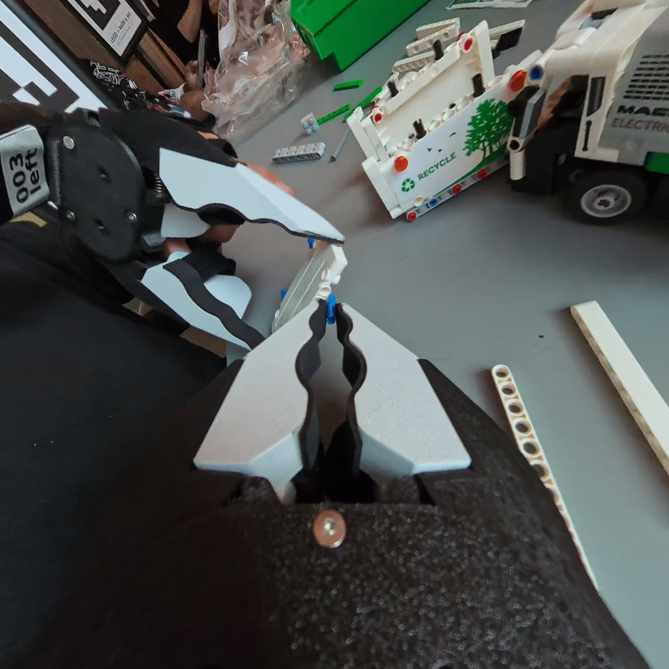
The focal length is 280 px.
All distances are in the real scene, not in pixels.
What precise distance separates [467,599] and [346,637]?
1.8 centimetres

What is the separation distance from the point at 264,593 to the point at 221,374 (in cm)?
6.0

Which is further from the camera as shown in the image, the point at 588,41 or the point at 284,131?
the point at 284,131

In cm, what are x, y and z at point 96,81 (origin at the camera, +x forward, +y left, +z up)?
(44.2, 37.5, 39.8)

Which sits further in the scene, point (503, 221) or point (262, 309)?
point (262, 309)

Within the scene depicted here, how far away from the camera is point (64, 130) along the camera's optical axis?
0.142m

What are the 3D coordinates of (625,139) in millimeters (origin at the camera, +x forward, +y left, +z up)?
(108, -111, 75)

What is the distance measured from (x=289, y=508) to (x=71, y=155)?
0.205 m

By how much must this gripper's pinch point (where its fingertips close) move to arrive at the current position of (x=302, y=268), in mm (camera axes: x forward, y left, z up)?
(28, 19, 27)

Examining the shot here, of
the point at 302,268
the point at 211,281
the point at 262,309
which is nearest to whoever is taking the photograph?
the point at 302,268

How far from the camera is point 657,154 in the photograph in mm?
105

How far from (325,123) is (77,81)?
0.403 meters

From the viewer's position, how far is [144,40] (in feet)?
5.324

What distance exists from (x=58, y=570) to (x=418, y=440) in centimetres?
21.1

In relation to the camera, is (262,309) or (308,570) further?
(262,309)

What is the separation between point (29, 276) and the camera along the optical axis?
225mm

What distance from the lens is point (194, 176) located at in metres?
0.146

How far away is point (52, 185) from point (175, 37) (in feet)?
9.830

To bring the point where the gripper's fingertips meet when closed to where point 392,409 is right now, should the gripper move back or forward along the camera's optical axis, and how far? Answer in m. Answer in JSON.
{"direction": "back", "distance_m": 0.075}

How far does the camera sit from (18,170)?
5.26 inches

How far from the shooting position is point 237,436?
0.229 ft

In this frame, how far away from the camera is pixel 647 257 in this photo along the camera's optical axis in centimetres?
12.7

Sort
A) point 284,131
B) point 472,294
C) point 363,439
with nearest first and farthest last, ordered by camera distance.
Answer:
point 363,439 → point 472,294 → point 284,131

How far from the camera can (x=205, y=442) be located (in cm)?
6.8

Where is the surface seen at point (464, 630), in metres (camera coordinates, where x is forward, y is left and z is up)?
(0.039, -0.018, -0.041)

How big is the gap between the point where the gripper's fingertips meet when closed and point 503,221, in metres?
0.118

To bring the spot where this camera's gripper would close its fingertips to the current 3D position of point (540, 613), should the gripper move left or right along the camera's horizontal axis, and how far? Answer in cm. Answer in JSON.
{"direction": "right", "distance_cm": 3.1}
